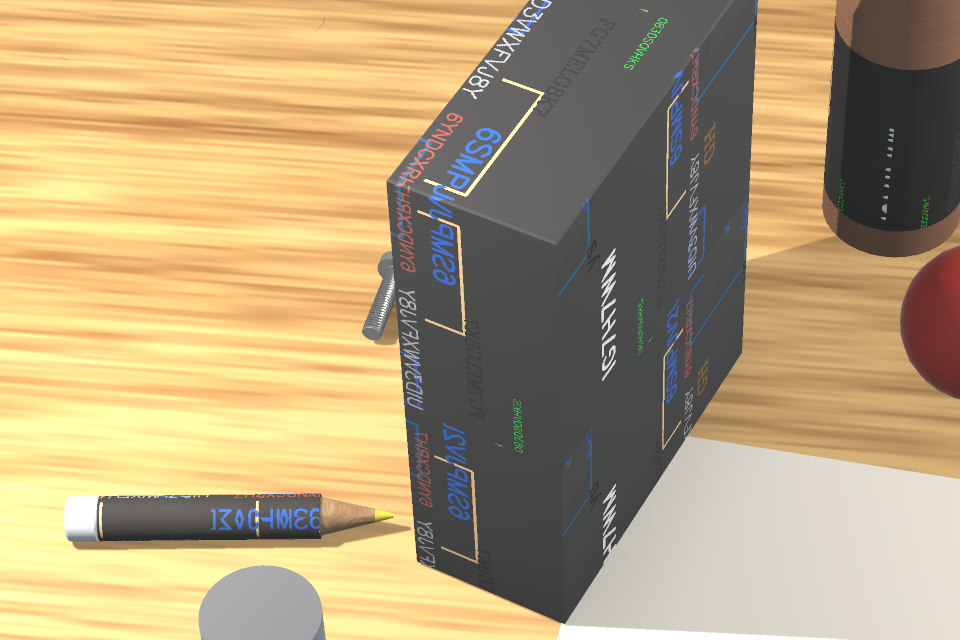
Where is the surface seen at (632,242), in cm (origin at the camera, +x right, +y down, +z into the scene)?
(5.1, -2.6, 102.4)

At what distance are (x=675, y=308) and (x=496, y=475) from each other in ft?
0.30

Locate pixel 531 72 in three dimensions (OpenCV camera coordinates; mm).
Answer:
(17, -81, 1009)

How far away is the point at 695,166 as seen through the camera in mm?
1056

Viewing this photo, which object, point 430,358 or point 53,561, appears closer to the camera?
point 430,358

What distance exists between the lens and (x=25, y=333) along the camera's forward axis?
1211 mm

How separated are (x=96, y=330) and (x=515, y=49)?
0.27m

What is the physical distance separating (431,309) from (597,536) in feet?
0.44

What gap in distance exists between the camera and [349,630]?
43.69 inches

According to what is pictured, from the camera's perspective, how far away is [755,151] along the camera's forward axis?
1265 mm

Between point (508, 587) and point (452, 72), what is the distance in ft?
0.92

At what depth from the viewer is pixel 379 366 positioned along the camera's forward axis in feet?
3.92

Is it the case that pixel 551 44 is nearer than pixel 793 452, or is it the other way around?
pixel 551 44

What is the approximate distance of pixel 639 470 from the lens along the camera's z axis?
1122mm

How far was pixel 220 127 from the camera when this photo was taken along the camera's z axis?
1.28 m

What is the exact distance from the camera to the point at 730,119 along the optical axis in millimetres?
1073

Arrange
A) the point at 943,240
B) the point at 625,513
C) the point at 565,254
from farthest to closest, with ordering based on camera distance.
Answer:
the point at 943,240, the point at 625,513, the point at 565,254
